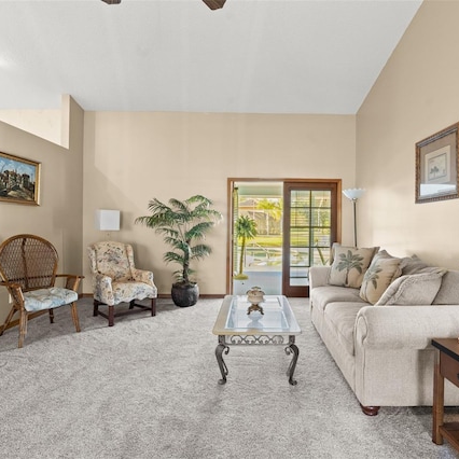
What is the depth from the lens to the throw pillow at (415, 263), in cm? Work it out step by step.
Opposite edges: (401, 273), (429, 266)
True size parallel to the image plane ≈ 26.0 cm
Size in the image = √((429 − 401)² + (273 − 266)²) = 29 px
Focal length ≈ 330 px
Depth = focal length × true size / size in the image = 330 × 26.0 / 29 = 295.9 cm
